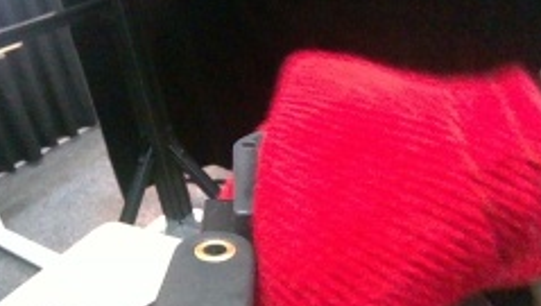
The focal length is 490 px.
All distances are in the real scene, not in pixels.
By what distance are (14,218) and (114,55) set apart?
3.022 feet

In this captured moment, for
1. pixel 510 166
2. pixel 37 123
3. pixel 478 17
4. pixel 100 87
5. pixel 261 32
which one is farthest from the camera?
pixel 37 123

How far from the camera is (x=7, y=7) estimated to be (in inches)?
84.33

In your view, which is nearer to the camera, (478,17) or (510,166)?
(510,166)

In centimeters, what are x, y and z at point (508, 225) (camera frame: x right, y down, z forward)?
(2.9, 0.9, 6.3)

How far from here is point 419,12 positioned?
1.09 meters

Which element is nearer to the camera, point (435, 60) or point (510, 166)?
point (510, 166)

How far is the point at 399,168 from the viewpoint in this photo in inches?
2.75

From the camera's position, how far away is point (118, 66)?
1.48 meters

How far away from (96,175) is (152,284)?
174.0cm

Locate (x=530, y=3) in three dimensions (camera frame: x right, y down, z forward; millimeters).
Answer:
(495, -286, 974)

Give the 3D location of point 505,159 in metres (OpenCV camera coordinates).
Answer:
(0.029, 0.001, 0.064)

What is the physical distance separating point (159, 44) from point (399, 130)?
1583 mm

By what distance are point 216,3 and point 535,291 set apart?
1.35 meters

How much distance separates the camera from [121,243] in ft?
2.08

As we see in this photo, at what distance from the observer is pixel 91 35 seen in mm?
1400

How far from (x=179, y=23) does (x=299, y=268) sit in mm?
1495

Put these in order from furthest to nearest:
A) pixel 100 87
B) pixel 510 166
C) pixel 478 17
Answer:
pixel 100 87 → pixel 478 17 → pixel 510 166

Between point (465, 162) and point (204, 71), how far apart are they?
4.919ft

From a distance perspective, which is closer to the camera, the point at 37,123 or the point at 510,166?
the point at 510,166

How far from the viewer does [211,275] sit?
72 millimetres

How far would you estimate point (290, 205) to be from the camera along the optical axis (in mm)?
77

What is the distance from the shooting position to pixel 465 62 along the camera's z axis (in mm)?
1091
